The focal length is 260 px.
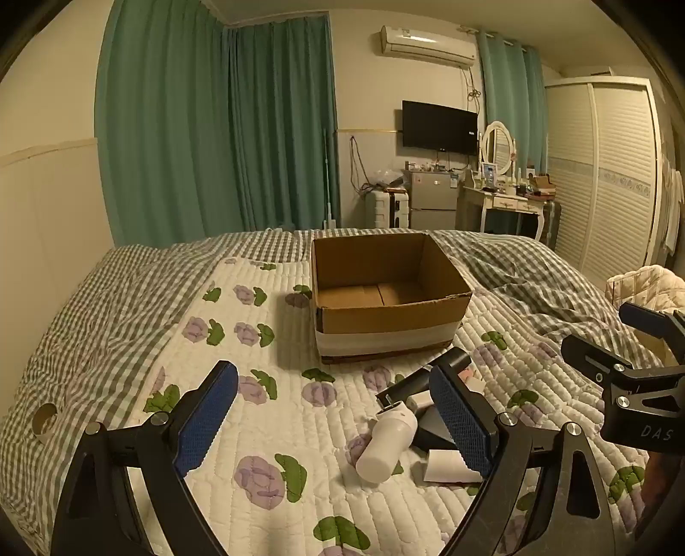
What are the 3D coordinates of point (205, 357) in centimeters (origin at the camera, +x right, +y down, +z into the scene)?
(-14.7, 7.5, 27.5)

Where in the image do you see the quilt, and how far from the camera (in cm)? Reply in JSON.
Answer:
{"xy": [266, 325], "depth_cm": 40.7}

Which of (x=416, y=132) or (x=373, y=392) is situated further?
(x=416, y=132)

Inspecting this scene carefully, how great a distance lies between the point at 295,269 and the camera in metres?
0.57

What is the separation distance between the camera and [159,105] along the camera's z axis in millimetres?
897

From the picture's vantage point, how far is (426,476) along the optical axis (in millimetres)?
198

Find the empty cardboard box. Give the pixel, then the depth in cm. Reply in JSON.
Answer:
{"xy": [385, 295], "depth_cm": 49.2}

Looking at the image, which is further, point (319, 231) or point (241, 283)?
point (319, 231)

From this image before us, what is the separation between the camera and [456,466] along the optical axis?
0.631 feet

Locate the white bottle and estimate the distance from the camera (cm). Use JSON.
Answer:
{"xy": [385, 444], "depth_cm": 20.2}

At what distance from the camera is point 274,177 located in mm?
2155

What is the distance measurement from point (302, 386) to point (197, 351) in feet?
0.46

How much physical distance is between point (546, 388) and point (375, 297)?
337 millimetres

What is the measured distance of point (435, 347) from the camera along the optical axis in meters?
0.39

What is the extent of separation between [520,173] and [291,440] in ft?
9.26

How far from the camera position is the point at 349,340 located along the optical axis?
0.34 metres

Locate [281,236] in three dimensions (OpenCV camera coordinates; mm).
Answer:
(-143, -159, 721)

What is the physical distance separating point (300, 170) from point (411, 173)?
3.117ft

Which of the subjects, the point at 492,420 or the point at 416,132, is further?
the point at 416,132

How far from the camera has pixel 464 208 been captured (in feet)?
6.70
